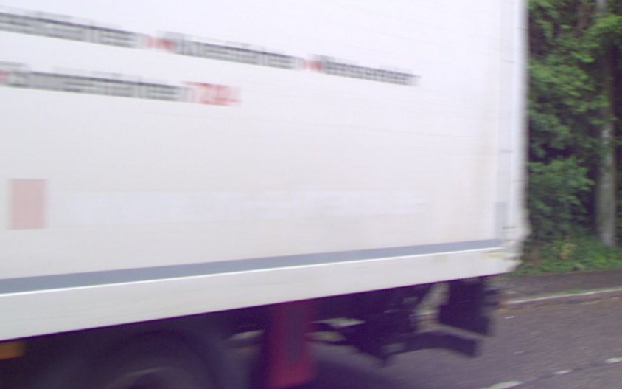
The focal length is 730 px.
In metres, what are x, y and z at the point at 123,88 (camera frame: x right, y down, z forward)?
(-0.73, -0.40, 2.91)

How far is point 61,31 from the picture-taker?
279 centimetres

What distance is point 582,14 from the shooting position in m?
13.0

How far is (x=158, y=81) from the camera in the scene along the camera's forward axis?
2.98 meters

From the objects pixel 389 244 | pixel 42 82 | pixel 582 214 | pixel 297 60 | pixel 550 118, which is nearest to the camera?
pixel 42 82

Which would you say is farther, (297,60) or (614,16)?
(614,16)

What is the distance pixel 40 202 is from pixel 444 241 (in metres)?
2.23

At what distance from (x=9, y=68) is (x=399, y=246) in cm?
211

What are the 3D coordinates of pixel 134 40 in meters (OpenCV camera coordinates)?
(-0.70, -0.59, 2.95)

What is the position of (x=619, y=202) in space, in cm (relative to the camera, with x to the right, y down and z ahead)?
(545, 14, 1260)

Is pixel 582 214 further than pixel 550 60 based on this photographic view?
Yes

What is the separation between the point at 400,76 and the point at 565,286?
6155 mm

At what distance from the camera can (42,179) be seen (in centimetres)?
276

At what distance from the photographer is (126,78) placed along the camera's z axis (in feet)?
9.46

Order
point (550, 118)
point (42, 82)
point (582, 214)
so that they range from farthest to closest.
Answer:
1. point (582, 214)
2. point (550, 118)
3. point (42, 82)

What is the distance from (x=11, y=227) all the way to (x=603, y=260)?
10.6 meters

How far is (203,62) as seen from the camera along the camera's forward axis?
10.4 feet

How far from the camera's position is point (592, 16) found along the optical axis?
12797 millimetres

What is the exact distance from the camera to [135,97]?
299 cm

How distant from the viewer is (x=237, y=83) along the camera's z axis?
3.28 metres

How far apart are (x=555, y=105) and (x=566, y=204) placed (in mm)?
1631

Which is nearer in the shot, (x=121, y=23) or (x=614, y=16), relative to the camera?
(x=121, y=23)

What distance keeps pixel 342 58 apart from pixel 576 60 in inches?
376
